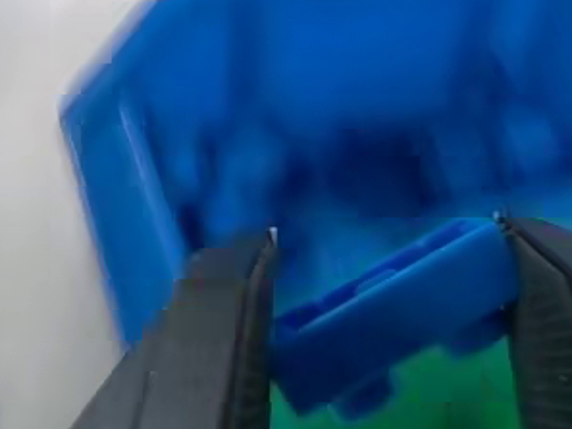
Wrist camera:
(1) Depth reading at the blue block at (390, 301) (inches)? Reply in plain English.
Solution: Depth: 3.6 inches.
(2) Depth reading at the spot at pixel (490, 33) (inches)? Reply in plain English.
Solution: Depth: 10.0 inches.
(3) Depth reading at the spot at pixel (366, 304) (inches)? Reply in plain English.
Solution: Depth: 3.6 inches.
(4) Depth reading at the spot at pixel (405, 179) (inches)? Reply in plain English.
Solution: Depth: 10.1 inches.
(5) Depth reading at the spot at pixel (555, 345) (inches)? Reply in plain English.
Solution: Depth: 2.9 inches.
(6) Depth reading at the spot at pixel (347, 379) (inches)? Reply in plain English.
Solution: Depth: 3.6 inches.
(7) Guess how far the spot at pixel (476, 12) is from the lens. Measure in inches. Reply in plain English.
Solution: Maybe 9.7 inches.
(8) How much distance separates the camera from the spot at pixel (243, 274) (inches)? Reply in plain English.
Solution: Around 3.3 inches.
